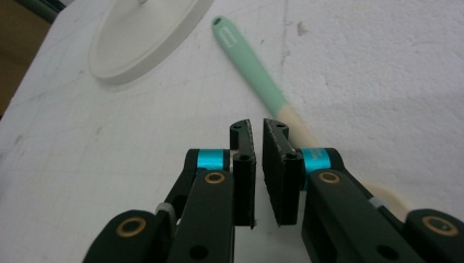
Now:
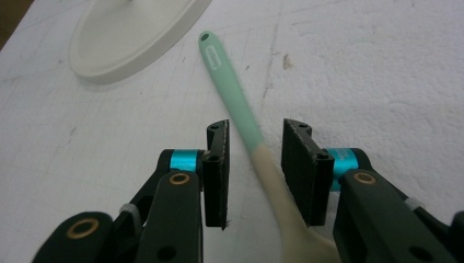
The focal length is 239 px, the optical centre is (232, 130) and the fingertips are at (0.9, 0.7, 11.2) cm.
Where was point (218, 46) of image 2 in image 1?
[231, 27]
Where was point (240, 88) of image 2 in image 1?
[257, 61]
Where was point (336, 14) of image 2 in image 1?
out of view
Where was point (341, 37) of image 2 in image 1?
out of view
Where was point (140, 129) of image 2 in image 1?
[163, 117]
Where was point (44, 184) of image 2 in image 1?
[76, 183]
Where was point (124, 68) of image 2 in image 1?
[142, 64]
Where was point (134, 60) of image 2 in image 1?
[150, 55]
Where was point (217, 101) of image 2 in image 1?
[236, 77]
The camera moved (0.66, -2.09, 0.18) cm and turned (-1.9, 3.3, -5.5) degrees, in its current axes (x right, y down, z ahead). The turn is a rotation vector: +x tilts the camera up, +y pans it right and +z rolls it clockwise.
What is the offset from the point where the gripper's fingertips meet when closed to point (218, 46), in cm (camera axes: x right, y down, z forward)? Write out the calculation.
In image 1: (231, 27)
Lens distortion: small
Corrected for the turn = (231, 27) rotated by (1.9, -3.3, 5.5) degrees = (228, 17)
Disparity in y = 17 - 46 = -29 px
Pixels from centre = 17 - 130 = -113 px
Depth = (focal length × move down - pixels from centre × move ahead) / disparity = (239 × (-2.09) - (-113) × 0.18) / (-29) = (-499.51 - (-20.34)) / (-29) = -479.17 / (-29) = 16.5 cm
Right of the camera = (x - centre x) × depth / focal length = (218 - 232) × 16.5 / 239 = -1.0 cm
Down from the camera = (y - centre y) × depth / focal length = (46 - 130) × 16.5 / 239 = -5.8 cm
Offset = (right, down, depth) - fingertips = (-1.0, -5.8, 16.5) - (0.9, 0.7, 11.2) = (-1.9, -6.5, 5.3) cm
Between the fingers? no
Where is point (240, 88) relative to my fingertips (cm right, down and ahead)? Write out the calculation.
In image 1: (257, 61)
Lens distortion: small
Corrected for the turn = (257, 61) rotated by (1.9, -3.3, 5.5) degrees = (250, 55)
Disparity in y = 55 - 88 = -33 px
Pixels from centre = 55 - 130 = -75 px
Depth = (focal length × move down - pixels from centre × move ahead) / disparity = (239 × (-2.09) - (-75) × 0.18) / (-33) = (-499.51 - (-13.5)) / (-33) = -486.01 / (-33) = 14.7 cm
Right of the camera = (x - centre x) × depth / focal length = (240 - 232) × 14.7 / 239 = 0.5 cm
Down from the camera = (y - centre y) × depth / focal length = (88 - 130) × 14.7 / 239 = -2.6 cm
Offset = (right, down, depth) - fingertips = (0.5, -2.6, 14.7) - (0.9, 0.7, 11.2) = (-0.4, -3.3, 3.5) cm
Between the fingers? no
